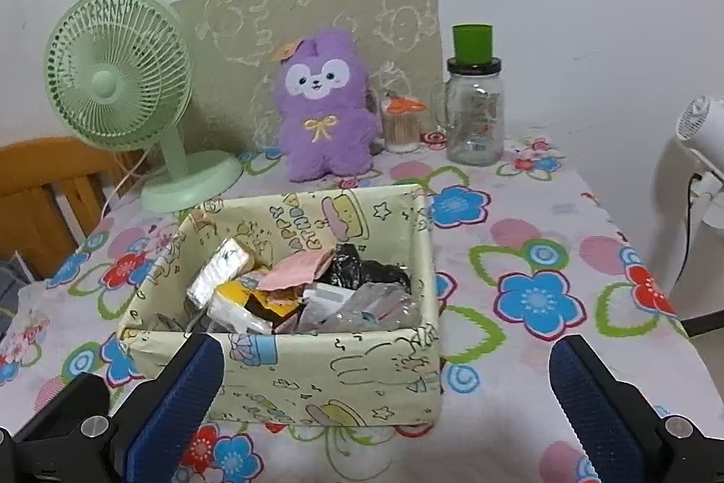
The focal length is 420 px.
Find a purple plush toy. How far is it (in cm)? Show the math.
Position in the image: (319, 93)
Opposite edges: (278, 109), (365, 99)
Size in the image = √((365 - 278)² + (109 - 99)²) = 88 px
Physical size ≈ 12.3 cm
Depth = focal length · physical size / size in the image = 420 · 12.3 / 88 = 58.7 cm
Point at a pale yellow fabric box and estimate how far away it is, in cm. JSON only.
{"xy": [360, 379], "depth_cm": 21.5}
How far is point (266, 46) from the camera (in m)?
0.596
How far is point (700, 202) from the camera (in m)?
0.566
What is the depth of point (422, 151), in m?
0.606
